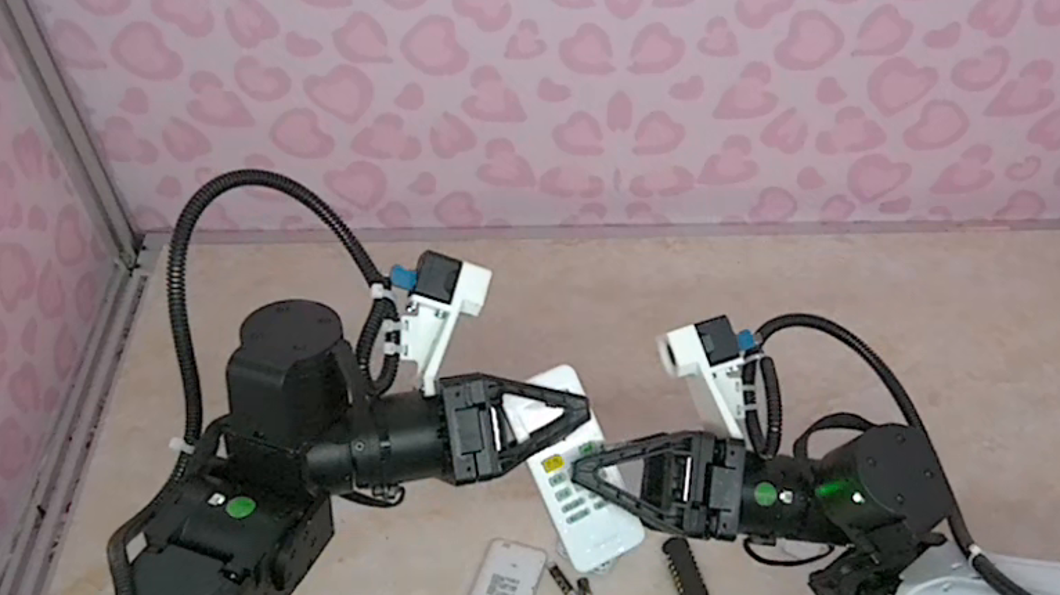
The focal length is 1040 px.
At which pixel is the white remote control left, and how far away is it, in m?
(504, 590), 0.923 m
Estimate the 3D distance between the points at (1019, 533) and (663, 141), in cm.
54.6
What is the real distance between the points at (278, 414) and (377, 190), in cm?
68.8
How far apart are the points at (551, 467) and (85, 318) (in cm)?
75.4
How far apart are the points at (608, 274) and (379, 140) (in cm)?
30.0
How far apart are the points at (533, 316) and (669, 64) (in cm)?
30.8
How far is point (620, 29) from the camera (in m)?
1.062
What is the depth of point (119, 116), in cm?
112.9
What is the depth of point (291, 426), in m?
0.572
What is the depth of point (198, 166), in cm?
118.2
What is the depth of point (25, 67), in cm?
103.7
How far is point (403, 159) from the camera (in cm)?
117.9
